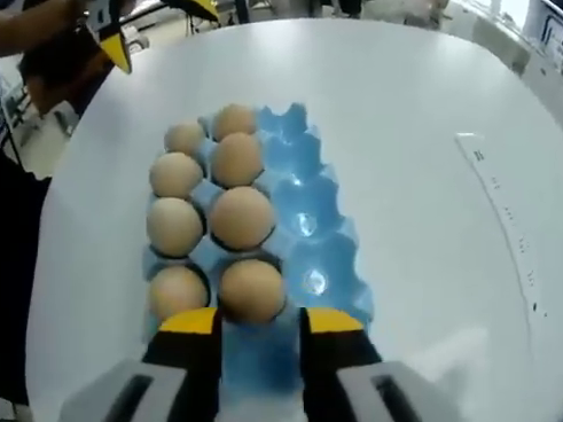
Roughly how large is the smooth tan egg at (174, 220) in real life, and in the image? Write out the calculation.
True span: about 3.8 cm
Edge pixels: (174, 198), (174, 257)
Span in the image = 257 - 198 = 59 px
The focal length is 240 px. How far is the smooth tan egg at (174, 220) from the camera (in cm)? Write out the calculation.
Distance = focal length * true span / span in the image = 240 * 3.8 / 59 = 15.5 cm
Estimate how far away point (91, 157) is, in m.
0.268
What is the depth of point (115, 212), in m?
0.213
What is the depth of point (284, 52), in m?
0.357
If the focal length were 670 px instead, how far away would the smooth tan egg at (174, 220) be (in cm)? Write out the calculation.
Distance = focal length * true span / span in the image = 670 * 3.8 / 59 = 43.2 cm
